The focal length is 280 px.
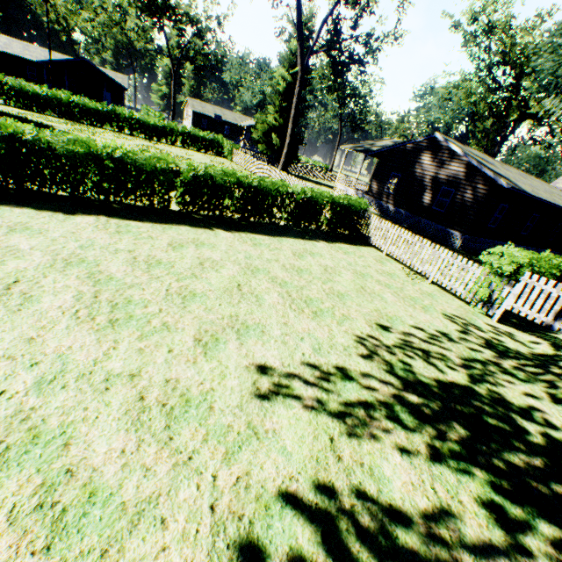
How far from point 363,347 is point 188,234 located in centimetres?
617

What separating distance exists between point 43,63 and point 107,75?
799 centimetres

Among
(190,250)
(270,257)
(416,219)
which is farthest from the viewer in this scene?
(416,219)

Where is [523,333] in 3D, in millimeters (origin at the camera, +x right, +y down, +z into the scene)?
(7426, 1598, 8594)

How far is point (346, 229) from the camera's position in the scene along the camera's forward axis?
44.2ft

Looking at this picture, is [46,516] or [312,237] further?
[312,237]

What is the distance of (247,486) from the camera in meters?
2.94

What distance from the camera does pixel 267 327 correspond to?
550cm

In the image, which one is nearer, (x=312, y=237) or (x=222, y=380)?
(x=222, y=380)

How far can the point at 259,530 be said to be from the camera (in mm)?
2629

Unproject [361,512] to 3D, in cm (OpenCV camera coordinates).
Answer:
(86, 247, 300)

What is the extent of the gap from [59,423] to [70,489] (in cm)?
75

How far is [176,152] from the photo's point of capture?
26.2 metres

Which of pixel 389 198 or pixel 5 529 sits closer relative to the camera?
pixel 5 529

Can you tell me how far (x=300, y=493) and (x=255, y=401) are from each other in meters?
1.21

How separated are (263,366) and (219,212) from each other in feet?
25.2

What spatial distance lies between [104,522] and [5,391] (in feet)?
6.34

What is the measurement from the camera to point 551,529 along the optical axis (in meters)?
3.39

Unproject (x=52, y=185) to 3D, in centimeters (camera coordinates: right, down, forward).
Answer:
(-654, -273, 804)

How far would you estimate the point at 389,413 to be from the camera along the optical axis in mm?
4363

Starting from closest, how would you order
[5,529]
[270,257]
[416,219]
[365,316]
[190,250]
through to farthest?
[5,529] → [365,316] → [190,250] → [270,257] → [416,219]

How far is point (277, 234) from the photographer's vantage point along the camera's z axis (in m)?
11.2

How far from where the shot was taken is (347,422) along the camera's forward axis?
3990 millimetres
